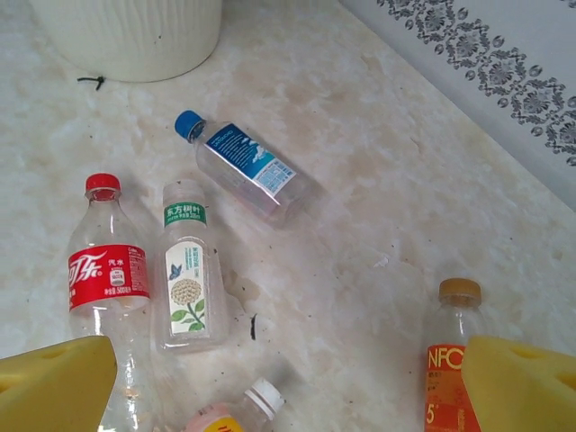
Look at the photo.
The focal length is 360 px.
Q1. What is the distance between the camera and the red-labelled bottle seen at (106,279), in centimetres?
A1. About 28.2 centimetres.

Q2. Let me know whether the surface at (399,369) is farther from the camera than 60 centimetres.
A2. No.

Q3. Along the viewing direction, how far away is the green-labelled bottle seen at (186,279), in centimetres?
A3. About 29.5 centimetres.

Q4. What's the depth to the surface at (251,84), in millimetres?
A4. About 477 millimetres.

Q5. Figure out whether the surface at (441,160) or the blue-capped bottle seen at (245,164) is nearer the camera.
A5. The blue-capped bottle seen at (245,164).

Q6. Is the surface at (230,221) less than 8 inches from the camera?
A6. No.

